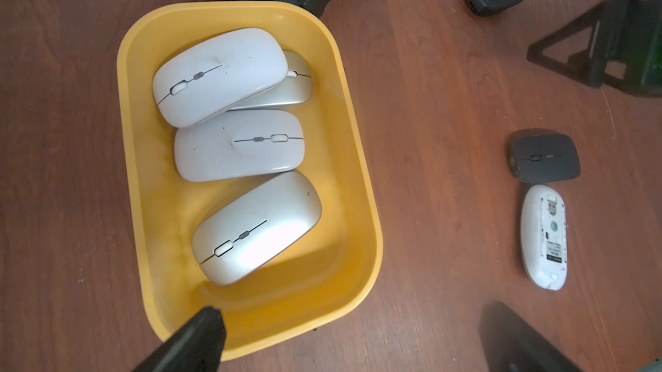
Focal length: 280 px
Packing a shelf left to right in the order shown in the photo, does the dark mouse located at (544, 157) go in before or after the silver mouse located at (271, 216)? after
Pushing it toward the image centre, which direction does the dark mouse located at (544, 157) go: right or left? left
Which answer, right or left, is the true side of the gripper where the white mouse located at (234, 65) sits in the camera view? left
